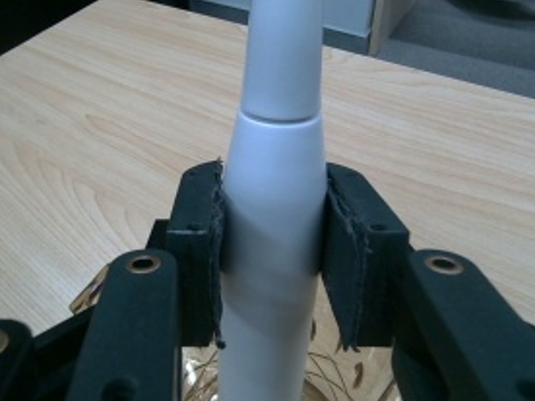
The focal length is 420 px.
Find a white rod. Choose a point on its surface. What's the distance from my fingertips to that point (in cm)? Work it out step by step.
Where the fingertips would meet: at (267, 194), depth ≈ 11.2 cm
White rod: at (276, 163), depth ≈ 8.3 cm
Ahead = object depth - fingertip depth = 8.3 - 11.2 = -2.9 cm
Right of the fingertips ≈ -0.1 cm
Down from the fingertips ≈ -0.8 cm
Straight-line distance = √(ahead² + right² + down²) = √((-2.9)² + (-0.1)² + (-0.8)²) = 3.0 cm
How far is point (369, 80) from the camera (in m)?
0.347
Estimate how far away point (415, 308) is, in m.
0.065
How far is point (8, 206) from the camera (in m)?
0.284
